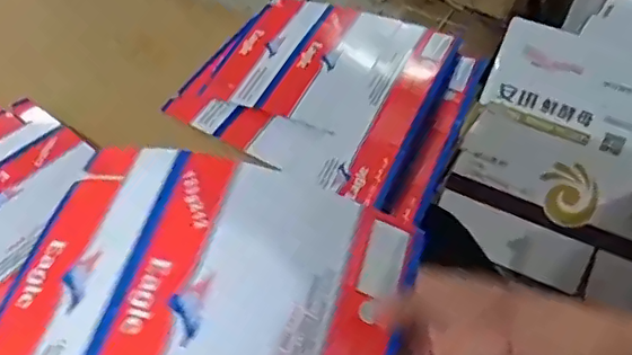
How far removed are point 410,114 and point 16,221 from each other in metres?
0.475

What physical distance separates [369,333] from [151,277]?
0.157 meters

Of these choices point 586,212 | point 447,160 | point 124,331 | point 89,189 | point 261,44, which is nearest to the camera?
point 124,331

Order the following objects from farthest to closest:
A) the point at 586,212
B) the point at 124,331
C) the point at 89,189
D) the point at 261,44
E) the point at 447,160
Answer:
the point at 586,212
the point at 261,44
the point at 447,160
the point at 89,189
the point at 124,331

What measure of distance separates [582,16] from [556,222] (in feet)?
1.609

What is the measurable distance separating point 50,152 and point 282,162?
28.3 centimetres

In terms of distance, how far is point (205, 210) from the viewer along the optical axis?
0.471 m

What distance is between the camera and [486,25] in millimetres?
1698

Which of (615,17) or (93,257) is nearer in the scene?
(93,257)

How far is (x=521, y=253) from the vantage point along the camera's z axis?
1450 millimetres

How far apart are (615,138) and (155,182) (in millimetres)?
1227

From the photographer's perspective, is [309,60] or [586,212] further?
[586,212]

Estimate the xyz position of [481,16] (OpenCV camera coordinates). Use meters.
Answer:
(0.423, -0.416, 1.664)

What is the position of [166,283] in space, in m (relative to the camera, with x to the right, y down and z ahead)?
(-0.104, 0.073, 0.445)

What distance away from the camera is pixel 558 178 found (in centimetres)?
143.4

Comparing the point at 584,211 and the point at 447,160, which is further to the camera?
the point at 584,211

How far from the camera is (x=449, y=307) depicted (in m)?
0.467

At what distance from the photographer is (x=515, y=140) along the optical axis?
1.479 metres

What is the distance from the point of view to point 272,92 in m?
0.847

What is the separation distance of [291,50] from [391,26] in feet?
0.473

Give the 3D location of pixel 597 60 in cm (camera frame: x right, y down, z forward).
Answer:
(61.6, -25.9, 143.0)

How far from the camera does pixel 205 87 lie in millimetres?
818

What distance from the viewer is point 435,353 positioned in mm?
480
